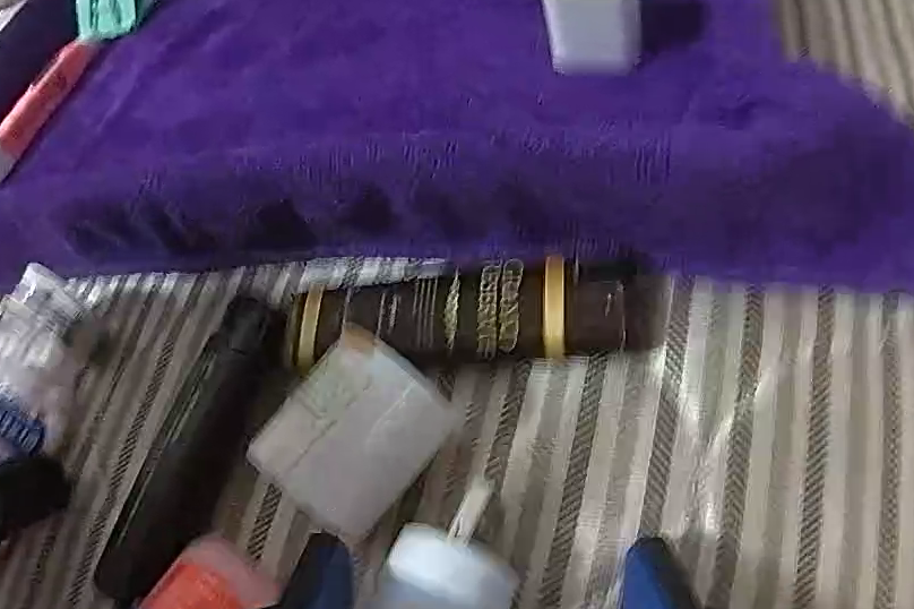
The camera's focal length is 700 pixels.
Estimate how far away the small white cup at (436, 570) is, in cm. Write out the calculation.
True size ≈ 2.3 cm
Edge pixels: (392, 549), (511, 608)
Apparent size = sqrt((511 - 392)^2 + (608 - 549)^2) = 133 px
Distance from the camera = focal length * true size / apparent size = 700 * 2.3 / 133 = 12.1 cm
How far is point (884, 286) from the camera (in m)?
0.135
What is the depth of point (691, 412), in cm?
13.7
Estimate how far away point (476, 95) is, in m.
0.188
